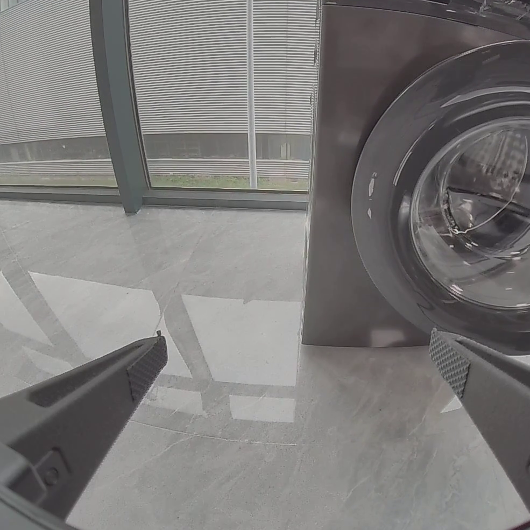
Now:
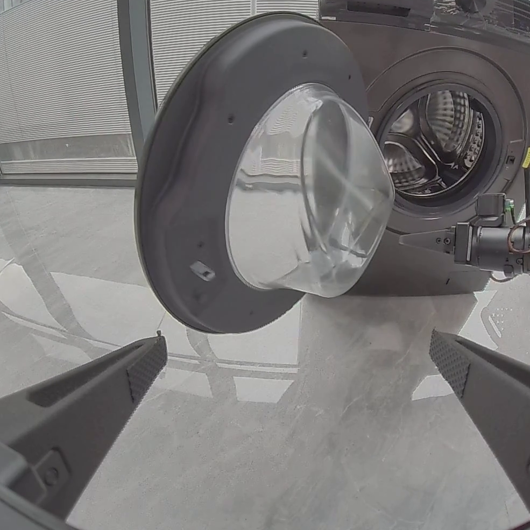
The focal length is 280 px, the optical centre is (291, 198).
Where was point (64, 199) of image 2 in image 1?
[42, 216]
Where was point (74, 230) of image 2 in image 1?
[48, 255]
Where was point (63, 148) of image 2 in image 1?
[42, 160]
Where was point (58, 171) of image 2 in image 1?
[39, 184]
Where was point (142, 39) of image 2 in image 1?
[120, 39]
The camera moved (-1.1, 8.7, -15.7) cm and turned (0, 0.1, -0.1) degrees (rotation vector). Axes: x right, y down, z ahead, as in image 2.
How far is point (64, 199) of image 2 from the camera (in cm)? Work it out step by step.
In image 1: (42, 216)
Lens distortion: too large to triangulate
Estimated depth ≈ 129.7 cm
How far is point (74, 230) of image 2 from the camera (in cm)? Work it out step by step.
In image 1: (48, 255)
Lens distortion: too large to triangulate
Estimated depth ≈ 105.5 cm
